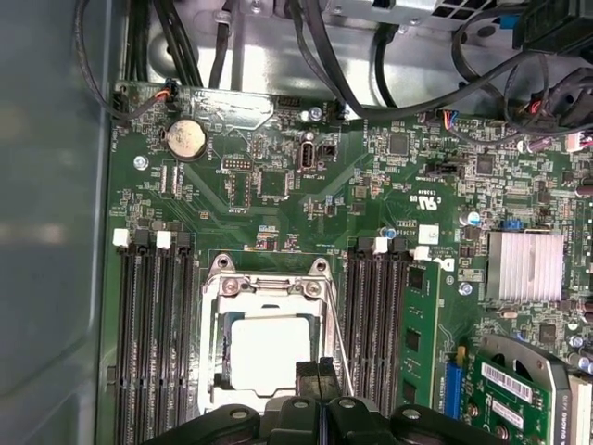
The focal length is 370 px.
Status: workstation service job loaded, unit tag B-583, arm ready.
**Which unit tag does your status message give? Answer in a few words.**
Unit tag B-583

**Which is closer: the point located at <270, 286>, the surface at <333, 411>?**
the surface at <333, 411>

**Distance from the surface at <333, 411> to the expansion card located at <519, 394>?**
approximately 4.8 inches

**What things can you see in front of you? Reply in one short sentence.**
I see a green circuit board with a processor socket, memory slots, a coin cell battery, a silver heatsink and dark cables.

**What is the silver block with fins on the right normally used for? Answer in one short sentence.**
It is normally used to draw heat away from a chip and keep it cool.

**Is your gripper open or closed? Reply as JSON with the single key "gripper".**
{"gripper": "closed"}

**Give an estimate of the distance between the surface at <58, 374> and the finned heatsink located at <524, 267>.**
approximately 10.0 inches

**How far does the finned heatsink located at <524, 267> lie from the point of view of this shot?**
approximately 8.7 inches

